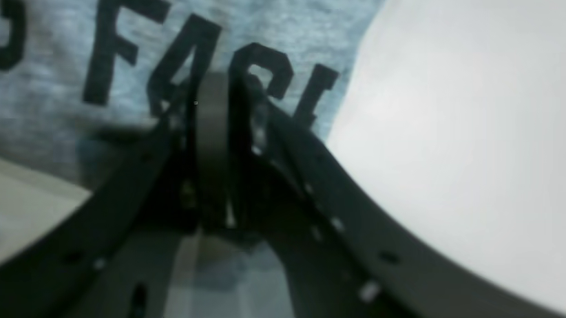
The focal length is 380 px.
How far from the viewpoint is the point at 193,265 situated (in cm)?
12.3

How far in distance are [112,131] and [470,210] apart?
4.37 inches

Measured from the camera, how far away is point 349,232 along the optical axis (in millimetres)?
64

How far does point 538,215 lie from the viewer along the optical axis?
119 mm

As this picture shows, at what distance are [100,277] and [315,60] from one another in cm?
8.5

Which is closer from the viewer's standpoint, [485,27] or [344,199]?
[344,199]

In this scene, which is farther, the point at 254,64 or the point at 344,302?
the point at 254,64

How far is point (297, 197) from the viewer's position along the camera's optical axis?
7.5 centimetres

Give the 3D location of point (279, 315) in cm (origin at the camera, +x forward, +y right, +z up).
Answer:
(12.6, -0.2, -5.0)

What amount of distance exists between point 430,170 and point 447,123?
1.5 centimetres

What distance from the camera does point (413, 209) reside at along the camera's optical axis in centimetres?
11.9

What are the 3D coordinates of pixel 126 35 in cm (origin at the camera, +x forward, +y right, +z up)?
(10.9, -4.8, 3.8)

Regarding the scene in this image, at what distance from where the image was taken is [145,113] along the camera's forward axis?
0.11m

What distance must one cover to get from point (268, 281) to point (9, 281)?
0.08m

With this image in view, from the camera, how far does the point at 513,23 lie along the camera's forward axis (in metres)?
0.11

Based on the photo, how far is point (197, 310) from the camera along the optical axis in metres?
0.12

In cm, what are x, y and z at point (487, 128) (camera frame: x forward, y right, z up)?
(11.6, 6.0, 0.9)

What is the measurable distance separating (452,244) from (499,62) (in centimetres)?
5.6

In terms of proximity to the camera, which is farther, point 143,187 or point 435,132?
point 435,132

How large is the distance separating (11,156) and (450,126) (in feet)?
0.45

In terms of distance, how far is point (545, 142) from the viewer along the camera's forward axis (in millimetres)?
117
